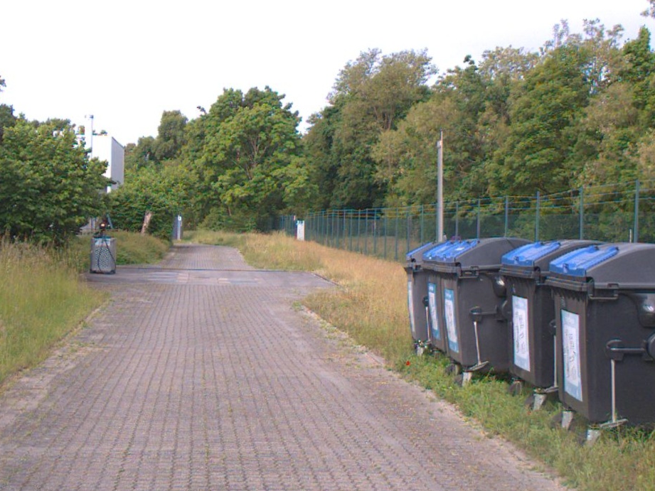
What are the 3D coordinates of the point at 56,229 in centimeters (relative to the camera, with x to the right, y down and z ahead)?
(-750, -43, 3138)

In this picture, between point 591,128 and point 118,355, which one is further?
point 591,128

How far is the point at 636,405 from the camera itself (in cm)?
812

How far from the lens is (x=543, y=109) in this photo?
205 ft

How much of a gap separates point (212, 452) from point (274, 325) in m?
12.3

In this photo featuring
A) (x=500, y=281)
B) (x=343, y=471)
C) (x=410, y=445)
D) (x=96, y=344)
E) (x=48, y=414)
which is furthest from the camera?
(x=96, y=344)

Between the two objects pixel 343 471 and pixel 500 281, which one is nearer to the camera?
pixel 343 471

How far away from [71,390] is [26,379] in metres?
0.96

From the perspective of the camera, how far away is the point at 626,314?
8.12 meters

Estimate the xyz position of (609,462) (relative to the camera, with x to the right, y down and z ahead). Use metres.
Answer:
(1.79, 1.32, 7.53)

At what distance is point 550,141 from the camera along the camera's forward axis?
2448 inches

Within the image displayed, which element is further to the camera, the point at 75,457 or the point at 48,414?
the point at 48,414

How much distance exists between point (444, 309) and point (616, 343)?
455 centimetres

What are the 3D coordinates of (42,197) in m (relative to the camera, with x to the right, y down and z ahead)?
(-7.69, -1.23, 30.44)

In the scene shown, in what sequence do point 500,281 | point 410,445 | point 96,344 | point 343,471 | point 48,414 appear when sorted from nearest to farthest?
1. point 343,471
2. point 410,445
3. point 48,414
4. point 500,281
5. point 96,344

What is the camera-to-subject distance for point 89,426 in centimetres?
912

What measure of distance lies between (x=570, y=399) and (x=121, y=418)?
145 inches

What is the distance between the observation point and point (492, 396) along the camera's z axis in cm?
1033

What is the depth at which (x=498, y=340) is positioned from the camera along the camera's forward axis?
1133cm

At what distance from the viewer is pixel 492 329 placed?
11.3m

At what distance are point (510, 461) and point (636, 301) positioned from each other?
1.41 m

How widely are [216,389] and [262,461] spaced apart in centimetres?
359

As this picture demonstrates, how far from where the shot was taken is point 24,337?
1442 cm
